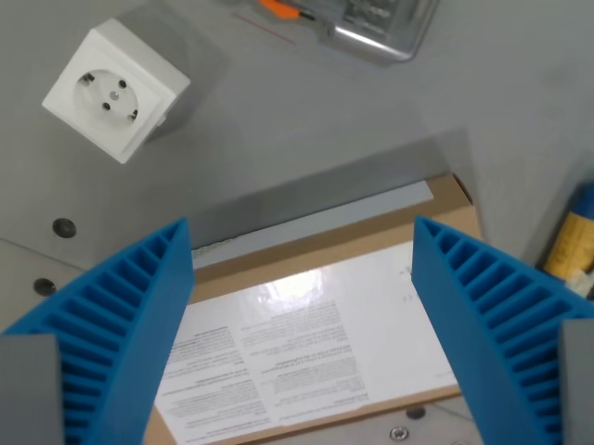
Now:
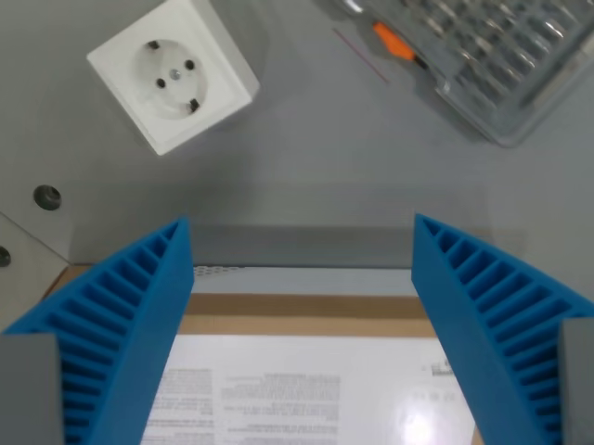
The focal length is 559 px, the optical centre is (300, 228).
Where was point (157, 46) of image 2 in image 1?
[93, 78]
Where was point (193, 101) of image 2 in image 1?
[135, 111]
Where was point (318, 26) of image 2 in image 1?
[218, 16]
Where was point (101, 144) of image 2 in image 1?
[88, 171]
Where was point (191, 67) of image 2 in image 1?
[124, 85]
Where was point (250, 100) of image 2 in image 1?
[175, 96]
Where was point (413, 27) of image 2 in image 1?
out of view
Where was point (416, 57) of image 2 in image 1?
[301, 13]
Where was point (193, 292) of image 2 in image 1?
[196, 268]
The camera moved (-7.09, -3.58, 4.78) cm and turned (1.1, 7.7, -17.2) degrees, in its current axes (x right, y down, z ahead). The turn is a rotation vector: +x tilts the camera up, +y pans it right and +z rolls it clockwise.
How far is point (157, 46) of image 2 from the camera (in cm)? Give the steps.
Match in image 1: (93, 78)
Lens distortion: small
Corrected for the turn = (93, 78) rotated by (-1.1, -7.7, 17.2) degrees = (62, 13)
Parallax in x = 62 - 157 = -95 px
Pixels from centre = 62 - 300 = -238 px
Depth = (focal length * move right - pixels from centre * move ahead) / parallax = (559 * (-7.09) - (-238) * 4.78) / (-95) = (-3963.31 - (-1137.64)) / (-95) = -2825.67 / (-95) = 29.7 cm
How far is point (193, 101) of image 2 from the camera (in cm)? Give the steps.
Match in image 1: (135, 111)
Lens distortion: small
Corrected for the turn = (135, 111) rotated by (-1.1, -7.7, 17.2) degrees = (95, 60)
Parallax in x = 95 - 193 = -98 px
Pixels from centre = 95 - 300 = -205 px
Depth = (focal length * move right - pixels from centre * move ahead) / parallax = (559 * (-7.09) - (-205) * 4.78) / (-98) = (-3963.31 - (-979.9)) / (-98) = -2983.41 / (-98) = 30.4 cm
